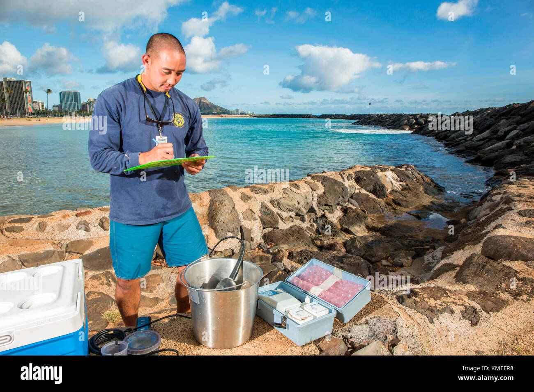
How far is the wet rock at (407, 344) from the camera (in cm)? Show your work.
Endpoints: (392, 348), (422, 349)
Physical size ~ 22.8 cm
Size in pixels = sqrt((422 - 392)**2 + (349 - 348)**2) = 30 px
Focal length ~ 330 px
Depth = focal length * physical size / size in pixels = 330 * 22.8 / 30 = 250.8 cm
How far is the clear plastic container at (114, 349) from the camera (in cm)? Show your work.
Endpoints: (101, 348), (127, 348)
Physical size ~ 15.9 cm
Size in pixels = 127 - 101 = 26 px
Depth = focal length * physical size / size in pixels = 330 * 15.9 / 26 = 201.8 cm
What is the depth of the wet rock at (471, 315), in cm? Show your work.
Endpoints: (461, 310), (477, 324)
Physical size ~ 19.3 cm
Size in pixels = sqrt((477 - 461)**2 + (324 - 310)**2) = 21 px
Depth = focal length * physical size / size in pixels = 330 * 19.3 / 21 = 303.3 cm
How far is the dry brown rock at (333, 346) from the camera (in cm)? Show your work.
Endpoints: (319, 346), (347, 346)
Physical size ~ 20.6 cm
Size in pixels = 347 - 319 = 28 px
Depth = focal length * physical size / size in pixels = 330 * 20.6 / 28 = 242.8 cm
